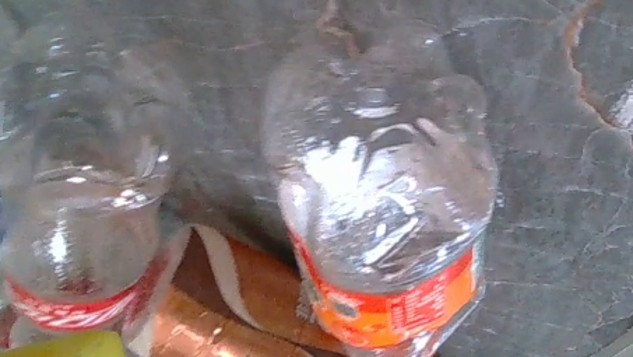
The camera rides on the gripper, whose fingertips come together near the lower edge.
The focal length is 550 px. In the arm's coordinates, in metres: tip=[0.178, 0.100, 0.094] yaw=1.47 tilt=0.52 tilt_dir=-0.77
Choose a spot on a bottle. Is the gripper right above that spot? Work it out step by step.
Bottle: at (377, 151)
Spot straight below the gripper: (453, 198)
Gap right in the picture ≈ -0.016 m
Gap up in the picture ≈ 0.008 m
Picture right, in the arm's axes = (cos(yaw), sin(yaw)) = (cos(1.47), sin(1.47)) = (0.101, 0.995)
Picture up, in the arm's axes = (-sin(yaw), cos(yaw)) = (-0.995, 0.101)
Move = gap right · picture right + gap up · picture up = -0.016 · (0.101, 0.995) + 0.008 · (-0.995, 0.101) = (-0.010, -0.015) m
Target = tip + move = (0.178, 0.100) + (-0.010, -0.015) = (0.168, 0.085) m
Distance to move = √((-0.010)² + (-0.015)²) = 0.018 m
Lined up (within 0.02 m)? 0.018 < 0.02, so yes
